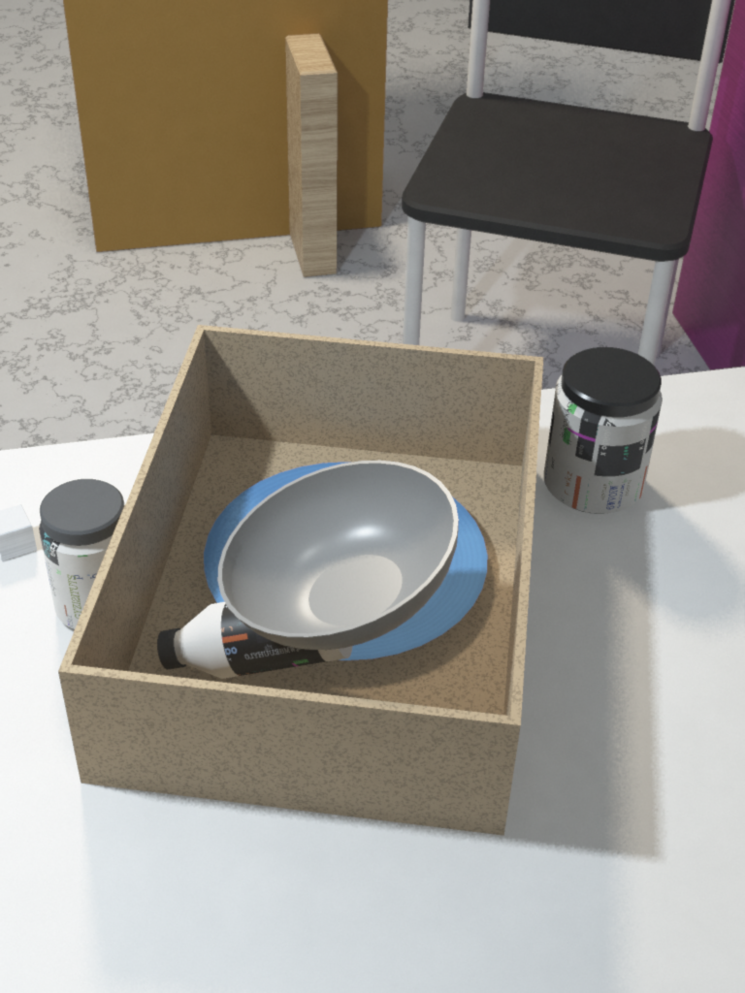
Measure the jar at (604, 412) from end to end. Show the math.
True size ≈ 14.2 cm
Edges: (585, 511), (618, 348)
Size in pixels = √((618 − 585)² + (511 − 348)²) = 166 px
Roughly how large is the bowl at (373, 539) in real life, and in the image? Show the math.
True size ≈ 17.1 cm
Edges: (232, 610), (452, 500)
Size in pixels = √((452 − 232)² + (610 − 500)²) = 246 px
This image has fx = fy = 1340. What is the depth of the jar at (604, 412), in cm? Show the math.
Distance = focal length × true size ÷ size in pixels = 1340 × 14.2 ÷ 166 = 114.6 cm
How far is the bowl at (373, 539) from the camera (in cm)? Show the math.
Distance = focal length × true size ÷ size in pixels = 1340 × 17.1 ÷ 246 = 93.1 cm
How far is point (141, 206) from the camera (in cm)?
271.5
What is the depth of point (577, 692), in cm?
102.3
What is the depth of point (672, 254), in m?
1.962
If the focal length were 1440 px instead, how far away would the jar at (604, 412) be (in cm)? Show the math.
Distance = focal length × true size ÷ size in pixels = 1440 × 14.2 ÷ 166 = 123.2 cm
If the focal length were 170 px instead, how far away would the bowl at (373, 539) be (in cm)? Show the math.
Distance = focal length × true size ÷ size in pixels = 170 × 17.1 ÷ 246 = 11.8 cm
